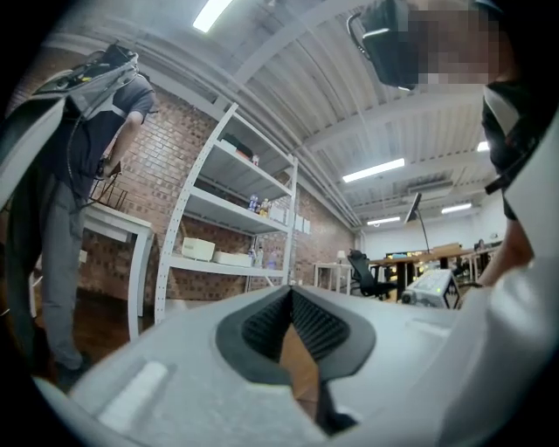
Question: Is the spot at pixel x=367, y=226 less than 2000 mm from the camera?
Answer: No.

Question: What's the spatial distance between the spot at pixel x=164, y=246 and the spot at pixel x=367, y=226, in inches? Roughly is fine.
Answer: 216

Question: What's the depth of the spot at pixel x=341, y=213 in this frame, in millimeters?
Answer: 4099

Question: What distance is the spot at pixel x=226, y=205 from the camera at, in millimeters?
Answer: 833

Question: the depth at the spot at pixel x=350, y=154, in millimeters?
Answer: 2376

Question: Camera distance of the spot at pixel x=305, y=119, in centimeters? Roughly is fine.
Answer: 190

